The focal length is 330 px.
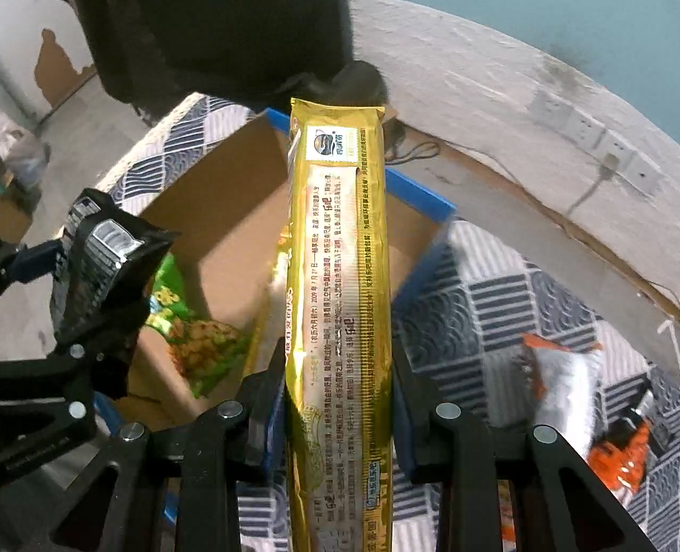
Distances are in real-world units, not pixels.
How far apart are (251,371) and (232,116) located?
1.254ft

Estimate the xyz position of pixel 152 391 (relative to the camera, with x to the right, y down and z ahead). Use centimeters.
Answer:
(-19.8, 12.4, 29.4)

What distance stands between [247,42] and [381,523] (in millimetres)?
732

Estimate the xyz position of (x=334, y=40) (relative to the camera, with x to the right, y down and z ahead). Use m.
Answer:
(-0.014, -0.592, 0.677)

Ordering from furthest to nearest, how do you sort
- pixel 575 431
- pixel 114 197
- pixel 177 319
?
pixel 114 197 → pixel 177 319 → pixel 575 431

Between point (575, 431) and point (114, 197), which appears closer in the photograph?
point (575, 431)

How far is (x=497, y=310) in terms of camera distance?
0.970ft

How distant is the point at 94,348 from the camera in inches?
4.32

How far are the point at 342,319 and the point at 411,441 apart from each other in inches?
1.62

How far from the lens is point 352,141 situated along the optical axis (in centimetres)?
11.2

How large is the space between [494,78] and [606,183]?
1.150ft

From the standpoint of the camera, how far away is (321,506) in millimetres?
83

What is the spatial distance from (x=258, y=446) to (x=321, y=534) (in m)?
0.04

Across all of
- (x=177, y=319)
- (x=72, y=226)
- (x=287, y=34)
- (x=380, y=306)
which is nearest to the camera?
(x=380, y=306)

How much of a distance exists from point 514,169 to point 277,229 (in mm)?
671

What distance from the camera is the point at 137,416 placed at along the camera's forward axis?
0.23m

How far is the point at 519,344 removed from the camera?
0.29 meters

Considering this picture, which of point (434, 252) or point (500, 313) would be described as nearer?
point (434, 252)

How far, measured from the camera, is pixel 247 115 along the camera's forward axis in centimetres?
44.1

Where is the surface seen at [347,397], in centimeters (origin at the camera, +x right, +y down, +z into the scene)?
(0.2, 3.6, 9.2)

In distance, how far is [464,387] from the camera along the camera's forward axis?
27.4 cm

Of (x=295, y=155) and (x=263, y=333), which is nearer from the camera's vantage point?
(x=295, y=155)

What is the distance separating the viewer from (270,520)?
232 mm
